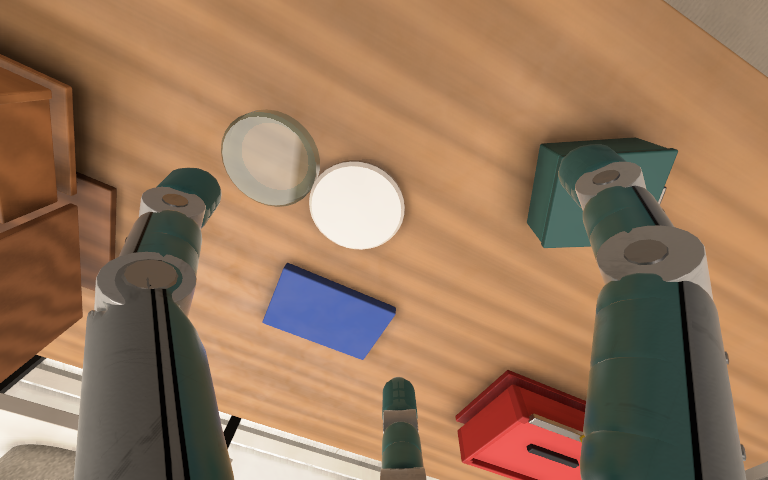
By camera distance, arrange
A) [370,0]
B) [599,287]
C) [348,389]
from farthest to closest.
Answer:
1. [348,389]
2. [599,287]
3. [370,0]

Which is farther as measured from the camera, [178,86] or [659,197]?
[178,86]

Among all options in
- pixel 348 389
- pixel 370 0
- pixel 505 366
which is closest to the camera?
pixel 370 0

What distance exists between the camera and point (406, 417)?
0.487 feet

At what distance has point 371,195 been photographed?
33.3 cm

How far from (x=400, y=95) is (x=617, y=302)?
0.913 feet

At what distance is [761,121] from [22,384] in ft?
9.77

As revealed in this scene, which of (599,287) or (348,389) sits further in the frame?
(348,389)

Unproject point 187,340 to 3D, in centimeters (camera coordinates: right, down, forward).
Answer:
(-3.9, 2.0, 6.0)

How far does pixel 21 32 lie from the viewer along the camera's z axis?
28.5cm

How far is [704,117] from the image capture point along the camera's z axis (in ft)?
0.94

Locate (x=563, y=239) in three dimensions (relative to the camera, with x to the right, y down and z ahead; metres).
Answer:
(0.175, 0.000, 0.299)

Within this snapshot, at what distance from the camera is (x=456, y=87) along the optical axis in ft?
0.94

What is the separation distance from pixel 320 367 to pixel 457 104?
0.44 meters

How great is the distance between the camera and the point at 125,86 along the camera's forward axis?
0.30 metres

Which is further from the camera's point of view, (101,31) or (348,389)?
(348,389)

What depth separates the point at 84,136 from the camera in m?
0.33

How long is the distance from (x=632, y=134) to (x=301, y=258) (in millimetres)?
382

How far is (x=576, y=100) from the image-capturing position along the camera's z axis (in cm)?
28.6

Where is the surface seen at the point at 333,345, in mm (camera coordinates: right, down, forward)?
(-75, 156, 454)

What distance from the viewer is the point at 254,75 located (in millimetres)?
291

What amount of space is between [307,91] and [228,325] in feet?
1.19
